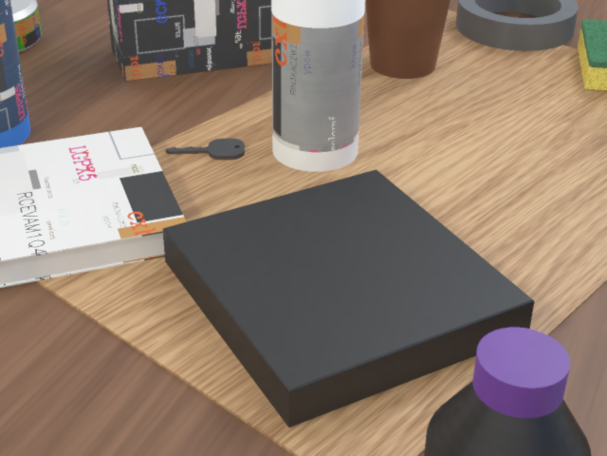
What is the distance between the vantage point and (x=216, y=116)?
75.0 cm

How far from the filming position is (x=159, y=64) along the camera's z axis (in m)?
0.799

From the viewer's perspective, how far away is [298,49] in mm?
633

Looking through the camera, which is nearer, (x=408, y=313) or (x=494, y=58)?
(x=408, y=313)

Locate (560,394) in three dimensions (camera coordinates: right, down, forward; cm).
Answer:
(8.2, 5.3, 32.1)

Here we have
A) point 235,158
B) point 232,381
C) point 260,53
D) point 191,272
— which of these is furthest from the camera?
point 260,53

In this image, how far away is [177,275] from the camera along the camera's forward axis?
1.877ft

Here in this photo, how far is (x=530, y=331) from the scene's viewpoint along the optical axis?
0.337 metres

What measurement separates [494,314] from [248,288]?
0.128 metres

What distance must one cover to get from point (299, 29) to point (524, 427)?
1.195 feet

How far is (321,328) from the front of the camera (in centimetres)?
50.1

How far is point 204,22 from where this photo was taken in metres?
0.792

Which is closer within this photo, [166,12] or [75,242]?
[75,242]

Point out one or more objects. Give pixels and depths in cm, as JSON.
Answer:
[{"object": "key", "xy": [215, 149], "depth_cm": 69.7}]

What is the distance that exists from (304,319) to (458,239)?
0.374 ft

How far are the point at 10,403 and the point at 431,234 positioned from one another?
24.6cm

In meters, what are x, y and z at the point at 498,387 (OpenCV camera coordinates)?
(0.062, 0.051, 0.318)

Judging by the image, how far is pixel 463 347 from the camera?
1.680ft
